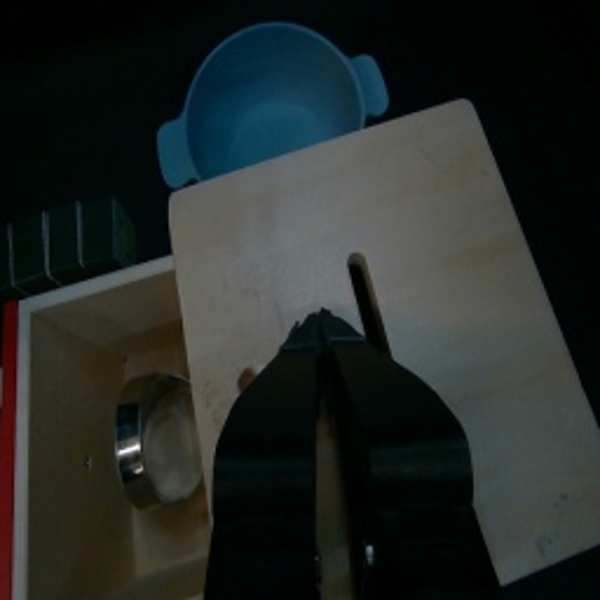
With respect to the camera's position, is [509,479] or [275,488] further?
[509,479]

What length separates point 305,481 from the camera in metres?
0.07

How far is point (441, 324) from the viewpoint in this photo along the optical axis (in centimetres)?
14.0

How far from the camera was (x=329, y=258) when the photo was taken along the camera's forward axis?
0.15m

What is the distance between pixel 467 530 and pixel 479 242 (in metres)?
0.10

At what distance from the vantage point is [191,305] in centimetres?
14.2

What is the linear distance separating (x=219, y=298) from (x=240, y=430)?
0.07 meters

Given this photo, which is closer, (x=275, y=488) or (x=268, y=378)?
(x=275, y=488)

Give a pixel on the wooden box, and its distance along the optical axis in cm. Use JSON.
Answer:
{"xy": [376, 212], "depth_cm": 15.2}

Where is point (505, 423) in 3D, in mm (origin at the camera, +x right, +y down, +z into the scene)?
(75, 33, 132)

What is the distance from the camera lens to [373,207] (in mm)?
152

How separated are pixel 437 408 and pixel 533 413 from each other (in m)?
0.08

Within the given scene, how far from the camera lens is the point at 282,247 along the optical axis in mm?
148

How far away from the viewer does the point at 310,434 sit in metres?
0.08

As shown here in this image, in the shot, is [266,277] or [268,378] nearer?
[268,378]

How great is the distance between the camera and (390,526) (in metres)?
0.07

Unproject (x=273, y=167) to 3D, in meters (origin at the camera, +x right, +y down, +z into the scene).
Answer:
(-0.011, -0.042, 0.156)

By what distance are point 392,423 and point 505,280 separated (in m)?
0.10
